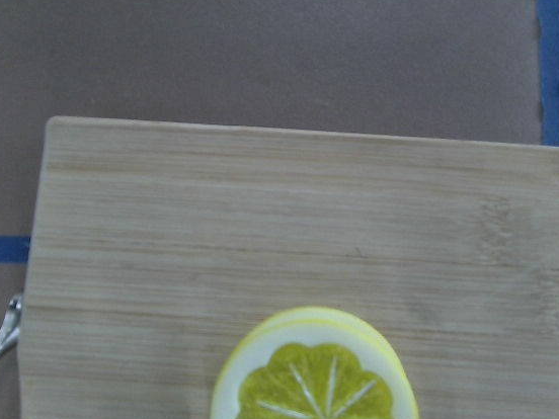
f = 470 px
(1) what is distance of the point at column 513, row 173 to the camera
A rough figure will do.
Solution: Approx. 159 millimetres.
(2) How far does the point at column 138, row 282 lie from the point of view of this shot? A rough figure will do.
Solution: Approx. 155 millimetres.
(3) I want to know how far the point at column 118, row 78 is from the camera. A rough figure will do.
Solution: Approx. 180 millimetres.
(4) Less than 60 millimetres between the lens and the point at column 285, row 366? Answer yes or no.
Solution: No.
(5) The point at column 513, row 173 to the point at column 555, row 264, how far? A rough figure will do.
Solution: Approx. 33 millimetres.
